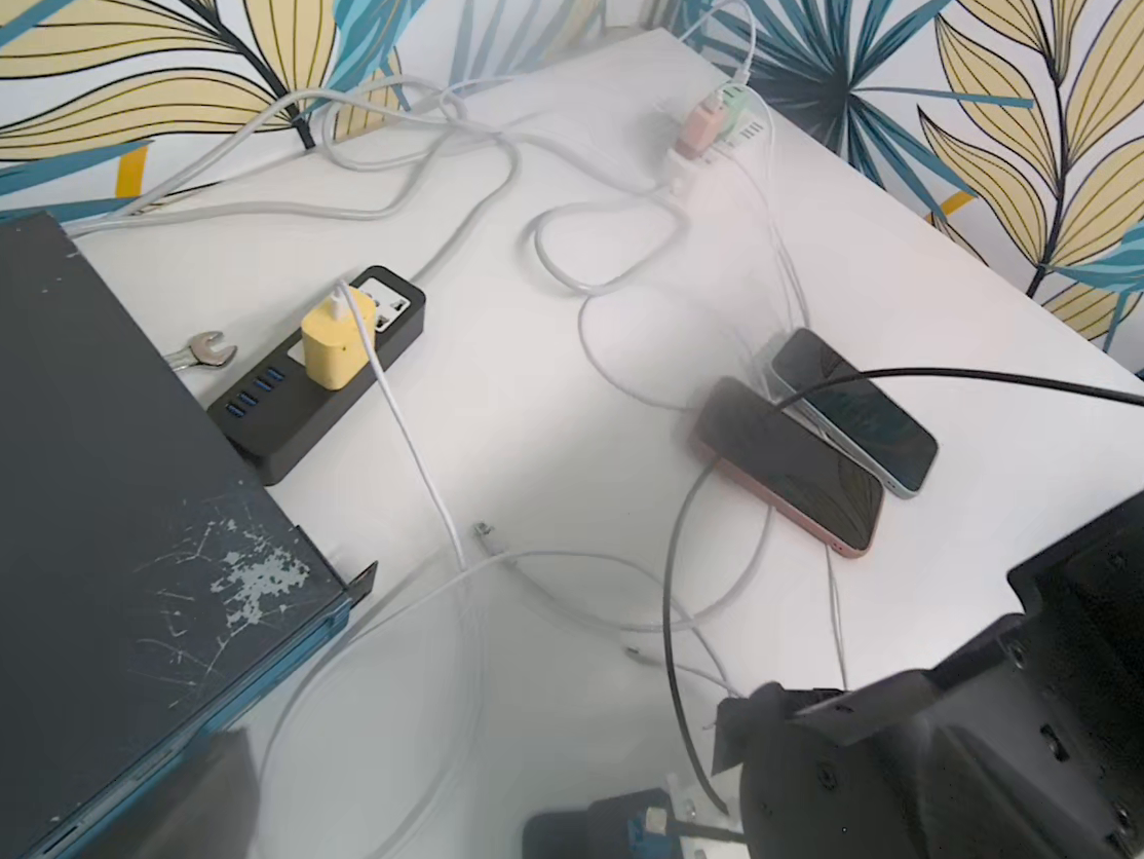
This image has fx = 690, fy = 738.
how big is the phone at (789, 467) lengthwise
147mm

What's the distance to the phone at (789, 467) from the camera position?
514mm

